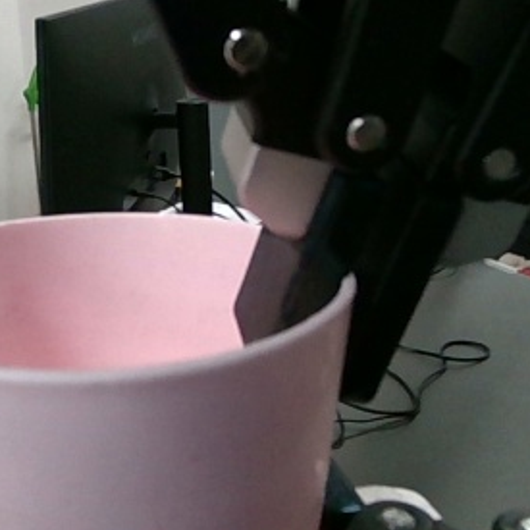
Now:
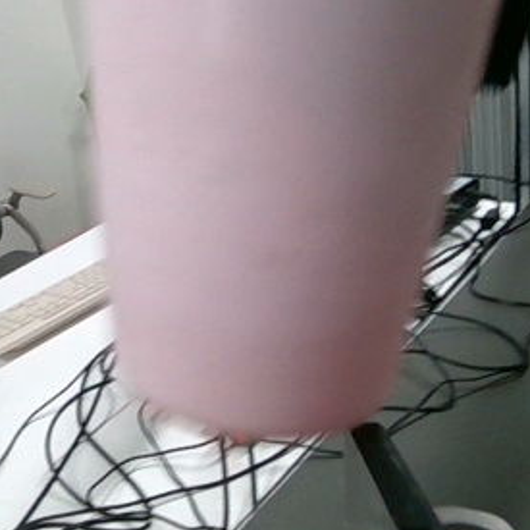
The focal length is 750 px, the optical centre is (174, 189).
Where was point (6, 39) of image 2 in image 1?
out of view
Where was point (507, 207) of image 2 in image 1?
hidden
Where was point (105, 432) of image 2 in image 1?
out of view
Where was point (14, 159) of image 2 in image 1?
out of view
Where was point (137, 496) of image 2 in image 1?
hidden
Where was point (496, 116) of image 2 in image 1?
hidden
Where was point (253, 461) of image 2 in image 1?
hidden
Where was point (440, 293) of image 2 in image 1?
hidden
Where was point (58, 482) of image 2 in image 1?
out of view
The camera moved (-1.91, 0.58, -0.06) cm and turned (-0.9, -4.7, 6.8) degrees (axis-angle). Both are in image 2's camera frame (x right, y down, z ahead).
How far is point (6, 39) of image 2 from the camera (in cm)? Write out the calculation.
In image 1: out of view, so can't triangulate
Depth by eye ≈ 252.3 cm
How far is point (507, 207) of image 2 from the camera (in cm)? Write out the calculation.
In image 1: hidden, so can't triangulate
Depth by eye ≈ 119.4 cm
